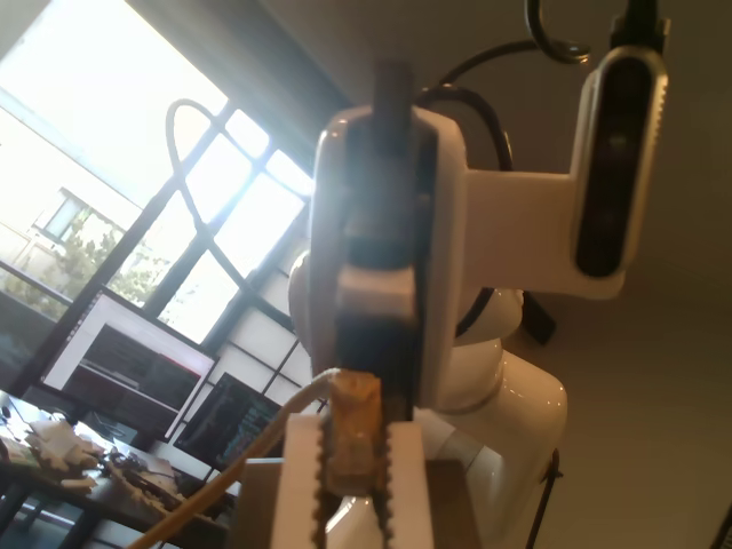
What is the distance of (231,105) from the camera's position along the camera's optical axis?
9.982 ft

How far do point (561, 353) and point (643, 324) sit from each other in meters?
0.385

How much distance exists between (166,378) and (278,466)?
226.5cm

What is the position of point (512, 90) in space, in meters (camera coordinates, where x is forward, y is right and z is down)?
(2.352, 0.488, -0.633)

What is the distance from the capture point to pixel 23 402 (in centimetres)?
211.0

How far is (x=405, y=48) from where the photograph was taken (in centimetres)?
228.9

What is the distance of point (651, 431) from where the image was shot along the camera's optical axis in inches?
105.91

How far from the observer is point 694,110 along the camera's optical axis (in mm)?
2008

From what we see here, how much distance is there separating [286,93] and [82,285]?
1.209m

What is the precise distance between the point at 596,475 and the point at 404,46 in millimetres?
1737

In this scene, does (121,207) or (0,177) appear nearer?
(0,177)

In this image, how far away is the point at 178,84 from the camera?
2996mm

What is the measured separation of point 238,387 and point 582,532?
1364mm

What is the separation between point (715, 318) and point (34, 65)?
9.479ft

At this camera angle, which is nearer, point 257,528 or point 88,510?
point 257,528

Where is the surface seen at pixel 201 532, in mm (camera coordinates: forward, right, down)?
(2112, -497, 758)

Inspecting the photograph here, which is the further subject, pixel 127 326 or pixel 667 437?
pixel 667 437

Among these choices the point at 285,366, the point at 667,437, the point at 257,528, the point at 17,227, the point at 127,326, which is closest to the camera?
the point at 257,528

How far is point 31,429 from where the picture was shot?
6.293ft

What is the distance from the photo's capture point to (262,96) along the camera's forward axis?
2949 mm

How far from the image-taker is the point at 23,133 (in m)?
2.803

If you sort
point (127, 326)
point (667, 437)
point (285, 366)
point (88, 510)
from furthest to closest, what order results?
point (285, 366) → point (667, 437) → point (127, 326) → point (88, 510)

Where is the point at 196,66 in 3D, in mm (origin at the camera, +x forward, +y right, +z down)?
(2746, -669, -832)
